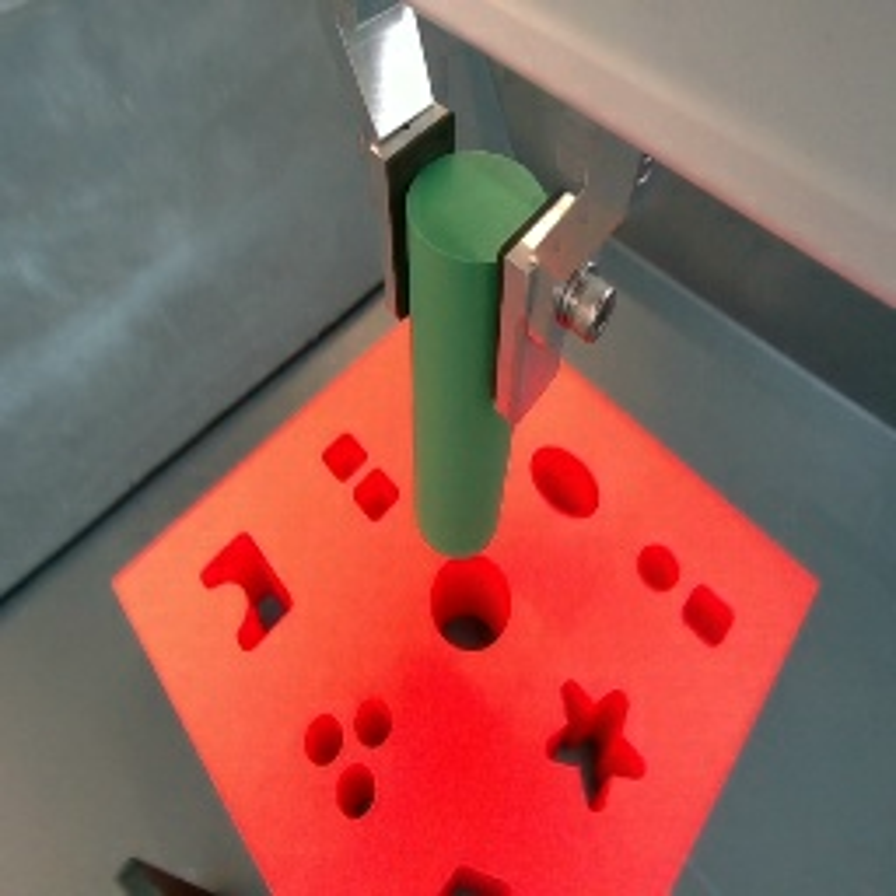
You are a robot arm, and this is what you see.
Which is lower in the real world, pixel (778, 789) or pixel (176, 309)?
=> Pixel (778, 789) is lower.
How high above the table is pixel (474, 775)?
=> Its height is 0.050 m.
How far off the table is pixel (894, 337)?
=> It's 0.039 m up.
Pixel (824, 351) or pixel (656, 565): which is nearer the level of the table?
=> It's pixel (824, 351).
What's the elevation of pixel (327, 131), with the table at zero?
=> Its height is 0.063 m.
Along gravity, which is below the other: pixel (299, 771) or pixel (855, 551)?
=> It's pixel (855, 551).
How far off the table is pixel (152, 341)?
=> Its height is 0.039 m.
